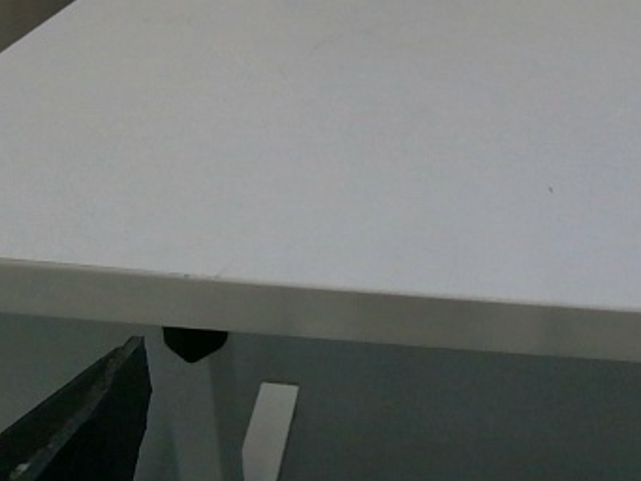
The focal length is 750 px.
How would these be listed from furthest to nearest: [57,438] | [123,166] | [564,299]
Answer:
1. [123,166]
2. [564,299]
3. [57,438]

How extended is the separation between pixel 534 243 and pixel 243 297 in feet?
0.398

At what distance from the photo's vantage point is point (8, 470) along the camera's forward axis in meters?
0.077

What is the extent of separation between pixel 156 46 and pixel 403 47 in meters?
0.169

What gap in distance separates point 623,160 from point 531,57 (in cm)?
15.8

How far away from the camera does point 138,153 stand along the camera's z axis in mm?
378

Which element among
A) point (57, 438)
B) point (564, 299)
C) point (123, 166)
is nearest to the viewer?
point (57, 438)

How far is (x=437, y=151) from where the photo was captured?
0.381 m

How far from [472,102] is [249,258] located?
20.1 cm

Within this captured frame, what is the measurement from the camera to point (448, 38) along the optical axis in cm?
54.1

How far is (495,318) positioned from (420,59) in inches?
10.52

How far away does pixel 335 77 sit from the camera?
469 mm

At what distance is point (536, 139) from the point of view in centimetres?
39.4

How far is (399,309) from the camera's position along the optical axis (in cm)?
28.4

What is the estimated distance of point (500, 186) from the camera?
0.349m

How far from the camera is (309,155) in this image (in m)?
0.377

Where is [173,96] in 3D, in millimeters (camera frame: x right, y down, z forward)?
(-84, -83, 439)

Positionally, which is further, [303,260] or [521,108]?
[521,108]

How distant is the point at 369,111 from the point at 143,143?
4.91 inches

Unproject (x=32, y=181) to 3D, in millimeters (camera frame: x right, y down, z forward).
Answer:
(-131, -27, 354)

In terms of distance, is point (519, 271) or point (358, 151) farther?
point (358, 151)

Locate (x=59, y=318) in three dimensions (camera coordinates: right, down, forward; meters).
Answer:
(-0.104, 0.031, 0.310)
